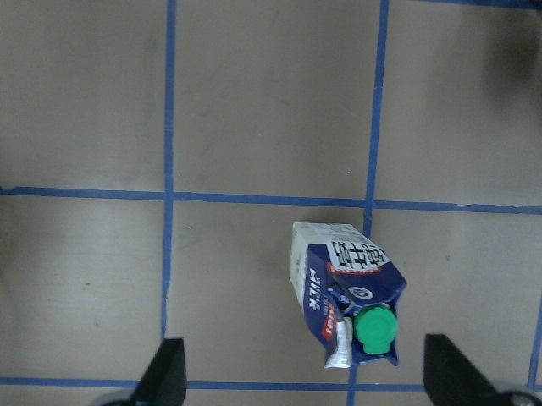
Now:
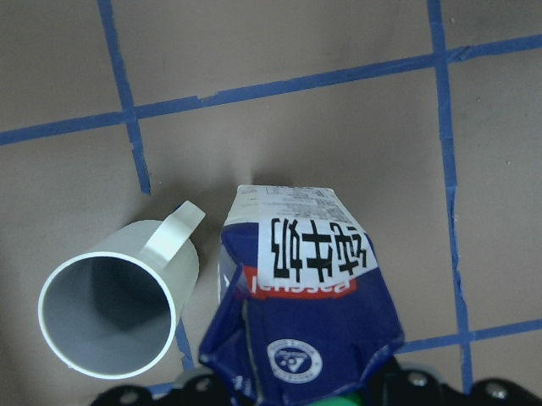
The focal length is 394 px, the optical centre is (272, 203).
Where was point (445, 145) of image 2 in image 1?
[165, 252]
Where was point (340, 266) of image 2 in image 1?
moved
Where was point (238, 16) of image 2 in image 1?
[37, 141]
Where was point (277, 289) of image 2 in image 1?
moved
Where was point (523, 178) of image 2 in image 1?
[217, 284]
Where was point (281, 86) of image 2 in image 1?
[59, 191]
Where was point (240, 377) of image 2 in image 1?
on the gripper
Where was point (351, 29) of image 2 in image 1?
[111, 165]
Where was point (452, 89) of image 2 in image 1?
[174, 217]
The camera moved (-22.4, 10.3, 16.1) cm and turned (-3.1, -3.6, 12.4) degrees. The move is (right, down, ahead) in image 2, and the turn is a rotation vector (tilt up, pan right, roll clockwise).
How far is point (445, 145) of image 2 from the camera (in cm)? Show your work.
In image 1: (165, 252)
Lens distortion: small
With the camera's turn undone = (165, 252) rotated by (3.1, 3.6, -12.4) degrees = (202, 249)
Parallax in x = 202 − 445 = -243 px
Pixels from centre = 202 − 272 = -70 px
Depth = (focal length × move right − pixels from centre × move ahead) ÷ parallax = (394 × (-22.4) − (-70) × 16.1) ÷ (-243) = (-8825.6 − (-1127)) ÷ (-243) = -7698.6 ÷ (-243) = 31.7 cm
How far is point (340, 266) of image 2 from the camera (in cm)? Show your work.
In image 1: it moved, so can't triangulate
Depth ≈ 16.4 cm
